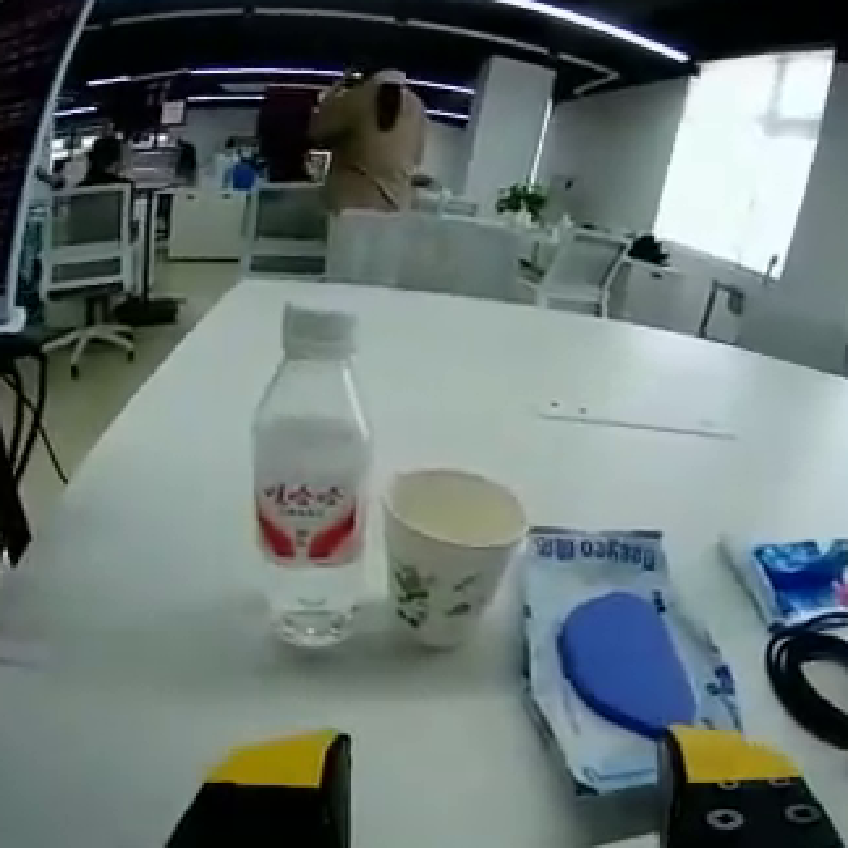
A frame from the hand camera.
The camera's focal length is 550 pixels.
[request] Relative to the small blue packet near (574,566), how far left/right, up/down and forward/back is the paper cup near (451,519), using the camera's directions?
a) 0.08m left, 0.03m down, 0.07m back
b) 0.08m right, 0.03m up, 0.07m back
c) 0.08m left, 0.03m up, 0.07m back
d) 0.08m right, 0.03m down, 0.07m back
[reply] c)
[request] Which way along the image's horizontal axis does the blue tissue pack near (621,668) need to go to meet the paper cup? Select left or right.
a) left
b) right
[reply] a)
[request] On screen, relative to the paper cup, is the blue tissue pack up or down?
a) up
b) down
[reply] b)
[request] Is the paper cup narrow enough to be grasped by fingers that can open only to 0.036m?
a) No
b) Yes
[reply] a)
